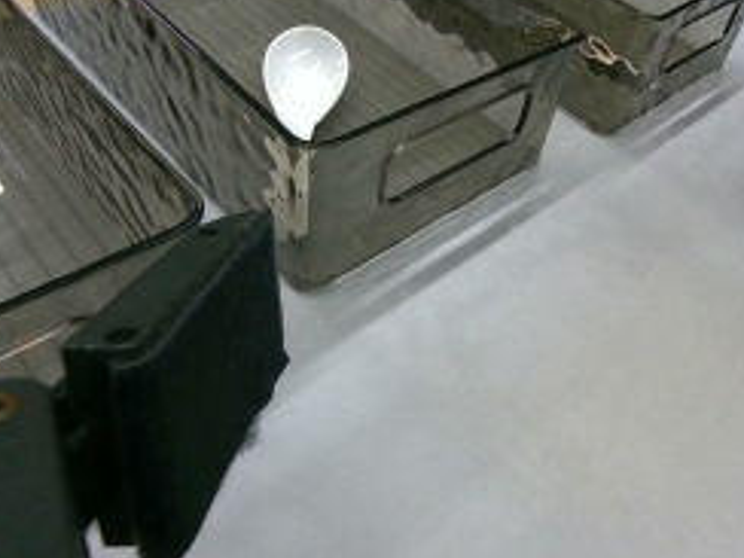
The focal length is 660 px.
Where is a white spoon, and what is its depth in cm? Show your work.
Pixel: (306, 59)
Edges: (268, 50), (337, 101)
Apparent span = √((337 - 268)² + (101 - 50)²) = 86 px
Real span ≈ 4.6 cm
Distance = focal length · real span / apparent span = 660 · 4.6 / 86 = 35.3 cm
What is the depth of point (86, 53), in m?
0.324
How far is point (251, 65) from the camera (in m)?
0.359
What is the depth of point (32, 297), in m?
0.152
